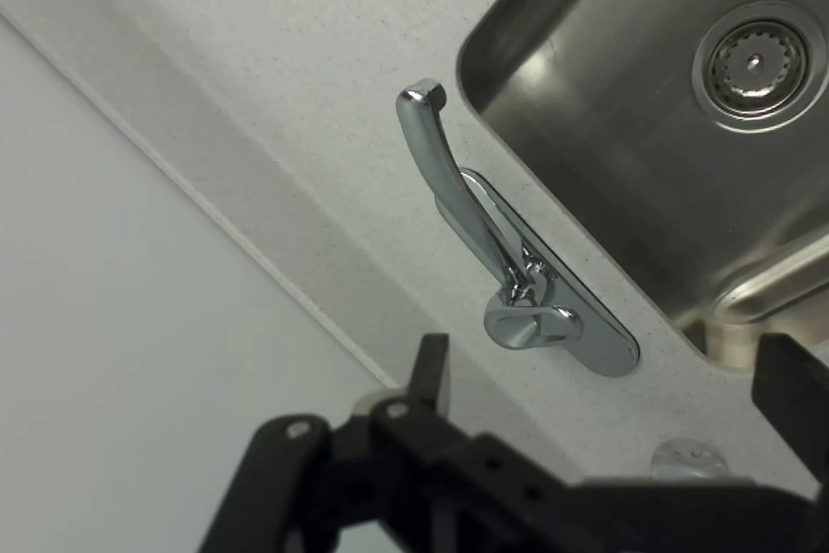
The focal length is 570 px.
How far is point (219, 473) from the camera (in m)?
0.434
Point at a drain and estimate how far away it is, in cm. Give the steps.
Pixel: (756, 66)
Opposite edges: (716, 48), (799, 89)
Size in the image = √((799 − 716)² + (89 − 48)²) = 93 px
Physical size ≈ 8.5 cm
Depth = focal length × physical size ÷ size in the image = 570 × 8.5 ÷ 93 = 52.1 cm
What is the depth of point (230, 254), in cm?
52.2
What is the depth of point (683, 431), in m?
0.568
